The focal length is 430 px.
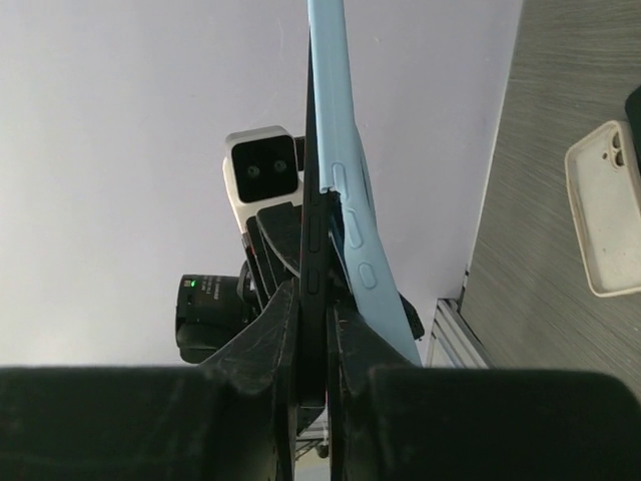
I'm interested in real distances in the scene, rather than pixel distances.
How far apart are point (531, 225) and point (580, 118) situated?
0.437 ft

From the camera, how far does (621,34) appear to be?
14.95 inches

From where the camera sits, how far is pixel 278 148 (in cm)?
27.9

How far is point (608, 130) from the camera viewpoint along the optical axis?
0.39 m

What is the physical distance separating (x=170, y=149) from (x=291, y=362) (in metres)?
0.61

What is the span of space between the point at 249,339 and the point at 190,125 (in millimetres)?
581

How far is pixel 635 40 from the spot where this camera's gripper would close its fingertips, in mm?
395

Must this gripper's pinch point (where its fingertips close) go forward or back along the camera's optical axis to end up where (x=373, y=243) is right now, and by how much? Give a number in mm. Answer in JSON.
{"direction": "back", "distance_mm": 23}

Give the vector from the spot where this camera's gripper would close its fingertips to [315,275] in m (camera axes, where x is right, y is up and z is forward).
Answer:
(0.001, 0.008, -0.029)

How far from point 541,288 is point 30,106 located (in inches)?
27.23

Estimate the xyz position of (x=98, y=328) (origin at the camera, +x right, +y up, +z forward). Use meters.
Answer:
(-0.373, -0.147, 0.726)

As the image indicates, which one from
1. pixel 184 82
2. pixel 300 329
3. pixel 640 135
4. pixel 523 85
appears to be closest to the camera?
pixel 300 329

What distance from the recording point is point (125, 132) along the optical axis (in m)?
0.61

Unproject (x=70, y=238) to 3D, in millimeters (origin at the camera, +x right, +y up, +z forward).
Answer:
(-381, 2, 659)

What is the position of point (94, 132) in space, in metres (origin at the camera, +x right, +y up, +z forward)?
(-0.315, 0.150, 0.603)

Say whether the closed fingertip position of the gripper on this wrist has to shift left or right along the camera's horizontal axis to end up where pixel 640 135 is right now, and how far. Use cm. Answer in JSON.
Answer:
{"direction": "right", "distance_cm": 26.6}

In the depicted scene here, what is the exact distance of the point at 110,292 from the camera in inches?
27.66

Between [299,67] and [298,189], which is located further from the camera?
[299,67]

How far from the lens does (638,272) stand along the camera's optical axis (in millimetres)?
360

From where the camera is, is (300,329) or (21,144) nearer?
(300,329)

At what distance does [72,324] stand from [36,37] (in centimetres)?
43.4

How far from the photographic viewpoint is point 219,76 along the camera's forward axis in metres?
0.59

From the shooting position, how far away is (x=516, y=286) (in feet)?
1.79

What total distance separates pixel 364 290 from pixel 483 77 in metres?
0.62

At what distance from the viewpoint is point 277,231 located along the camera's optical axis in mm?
242

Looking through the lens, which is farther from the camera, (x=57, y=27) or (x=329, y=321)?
(x=57, y=27)

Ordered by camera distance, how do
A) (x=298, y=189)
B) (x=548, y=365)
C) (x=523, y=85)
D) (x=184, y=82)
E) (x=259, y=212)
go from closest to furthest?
1. (x=259, y=212)
2. (x=298, y=189)
3. (x=548, y=365)
4. (x=523, y=85)
5. (x=184, y=82)
